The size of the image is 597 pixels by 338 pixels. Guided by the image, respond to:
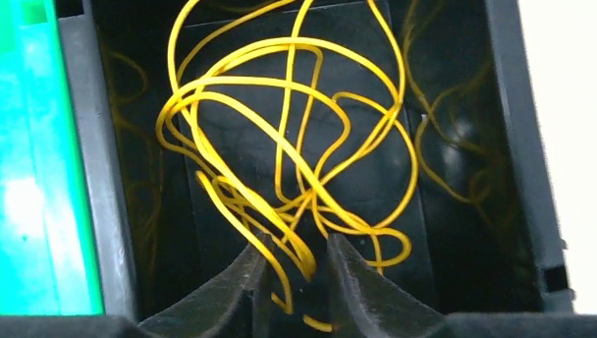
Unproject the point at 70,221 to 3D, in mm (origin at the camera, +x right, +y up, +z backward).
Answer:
(-57, -13, -105)

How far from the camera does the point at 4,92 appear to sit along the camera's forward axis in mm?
180

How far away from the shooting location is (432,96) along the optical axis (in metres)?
0.158

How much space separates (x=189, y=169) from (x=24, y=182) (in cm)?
7.1

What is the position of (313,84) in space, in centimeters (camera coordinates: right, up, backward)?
(0.6, 3.5, -18.1)

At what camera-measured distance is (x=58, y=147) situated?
10.7 cm

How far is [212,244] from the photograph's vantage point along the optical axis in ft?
0.578

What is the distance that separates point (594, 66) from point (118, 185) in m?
0.209

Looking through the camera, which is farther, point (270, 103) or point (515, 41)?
point (270, 103)

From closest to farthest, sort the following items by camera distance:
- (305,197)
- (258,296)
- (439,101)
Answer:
(258,296)
(439,101)
(305,197)

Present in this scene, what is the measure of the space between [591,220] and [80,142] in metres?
0.209

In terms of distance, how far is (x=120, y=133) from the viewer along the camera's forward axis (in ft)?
0.364

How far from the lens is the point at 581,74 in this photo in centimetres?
19.6

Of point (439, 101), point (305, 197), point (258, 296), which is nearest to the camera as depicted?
point (258, 296)

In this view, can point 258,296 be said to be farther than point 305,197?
No

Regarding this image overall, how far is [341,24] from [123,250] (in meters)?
0.131

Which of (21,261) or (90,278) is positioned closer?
(90,278)

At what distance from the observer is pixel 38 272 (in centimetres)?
17.6

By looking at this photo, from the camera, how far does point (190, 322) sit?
0.234 feet

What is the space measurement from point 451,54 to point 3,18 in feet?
0.510

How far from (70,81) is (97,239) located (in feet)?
0.131

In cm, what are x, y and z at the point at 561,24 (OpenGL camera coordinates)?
(12.1, 6.7, -19.8)

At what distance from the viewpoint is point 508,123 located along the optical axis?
113 mm
